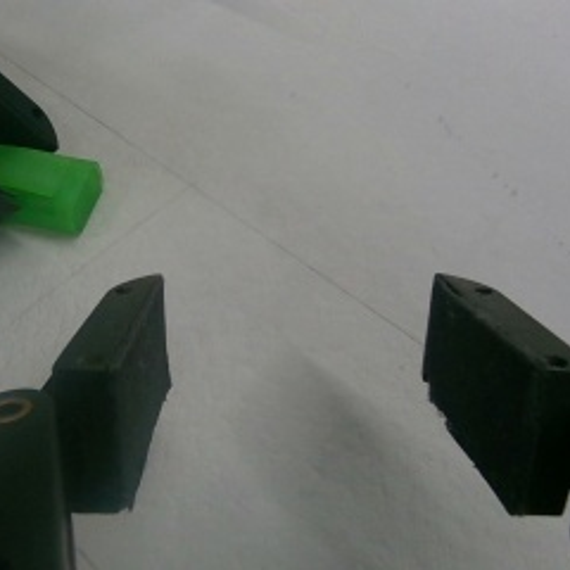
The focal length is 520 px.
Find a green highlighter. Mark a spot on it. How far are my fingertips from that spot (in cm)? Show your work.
Where the fingertips would meet: pixel (291, 314), depth ≈ 11.2 cm
Green highlighter: pixel (51, 184), depth ≈ 15.2 cm
Ahead = object depth - fingertip depth = 15.2 - 11.2 = 4.0 cm
Right of the fingertips ≈ -6.8 cm
Down from the fingertips ≈ -3.6 cm
Distance = √(ahead² + right² + down²) = √(4.0² + (-6.8)² + (-3.6)²) = 8.7 cm
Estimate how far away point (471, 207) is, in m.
0.170
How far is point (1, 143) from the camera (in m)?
0.163
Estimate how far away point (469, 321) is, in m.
0.081
